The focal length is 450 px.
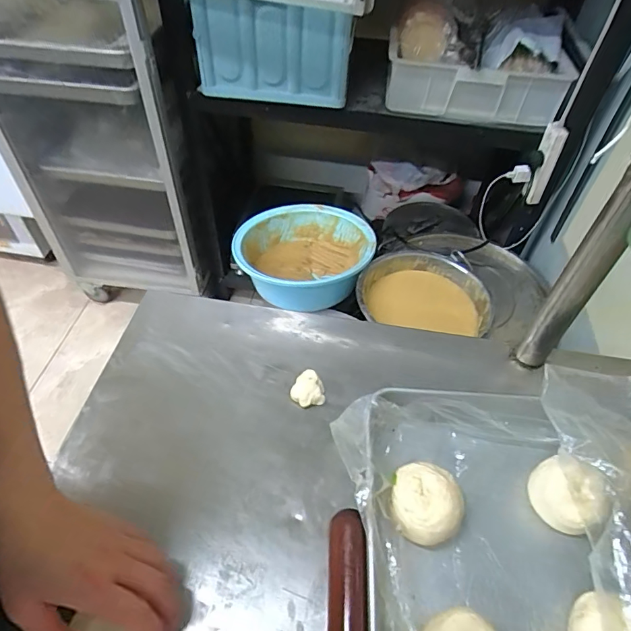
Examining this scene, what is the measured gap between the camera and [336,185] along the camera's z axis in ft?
6.270

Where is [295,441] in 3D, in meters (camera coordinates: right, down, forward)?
(-0.022, 0.140, 0.494)

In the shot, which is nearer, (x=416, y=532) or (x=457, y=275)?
(x=416, y=532)

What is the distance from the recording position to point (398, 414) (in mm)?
464

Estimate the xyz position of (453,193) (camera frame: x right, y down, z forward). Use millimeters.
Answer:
(524, -465, 1697)

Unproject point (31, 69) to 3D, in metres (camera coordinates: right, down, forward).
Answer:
(-0.716, -0.619, 1.124)

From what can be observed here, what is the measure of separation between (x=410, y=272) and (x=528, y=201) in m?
0.344

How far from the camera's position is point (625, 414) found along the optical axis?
1.562 feet

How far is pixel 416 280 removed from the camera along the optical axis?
1.156 m

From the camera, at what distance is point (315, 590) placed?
397 millimetres

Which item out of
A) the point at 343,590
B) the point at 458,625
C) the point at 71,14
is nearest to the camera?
the point at 458,625

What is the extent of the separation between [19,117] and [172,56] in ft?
1.731

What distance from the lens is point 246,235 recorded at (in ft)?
4.111

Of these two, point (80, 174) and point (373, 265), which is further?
point (80, 174)

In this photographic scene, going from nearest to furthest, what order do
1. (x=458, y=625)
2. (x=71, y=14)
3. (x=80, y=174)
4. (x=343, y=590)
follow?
1. (x=458, y=625)
2. (x=343, y=590)
3. (x=71, y=14)
4. (x=80, y=174)

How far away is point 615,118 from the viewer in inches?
36.71

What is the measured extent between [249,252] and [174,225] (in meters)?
0.319

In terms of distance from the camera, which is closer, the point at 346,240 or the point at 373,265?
the point at 373,265

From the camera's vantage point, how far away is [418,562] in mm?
414

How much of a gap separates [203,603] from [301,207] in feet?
3.553

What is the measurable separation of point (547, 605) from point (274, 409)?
0.319 metres

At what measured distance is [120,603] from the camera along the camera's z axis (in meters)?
0.325

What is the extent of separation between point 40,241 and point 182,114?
91.7cm
